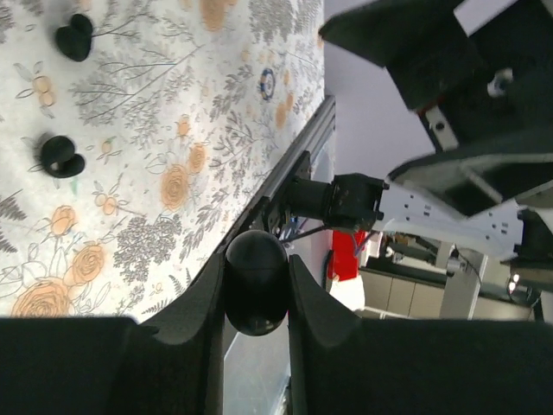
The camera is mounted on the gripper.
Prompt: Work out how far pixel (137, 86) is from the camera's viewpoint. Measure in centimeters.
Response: It's 27.1 cm away.

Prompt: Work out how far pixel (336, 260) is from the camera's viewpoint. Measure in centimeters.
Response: It's 107.2 cm away.

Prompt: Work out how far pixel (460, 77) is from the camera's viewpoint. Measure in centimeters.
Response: It's 22.7 cm away.

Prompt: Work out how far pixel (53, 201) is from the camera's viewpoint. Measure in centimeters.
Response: It's 22.0 cm away.

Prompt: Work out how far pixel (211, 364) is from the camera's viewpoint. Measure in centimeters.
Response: It's 8.4 cm away.

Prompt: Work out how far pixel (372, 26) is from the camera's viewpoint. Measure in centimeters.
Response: It's 20.9 cm away.

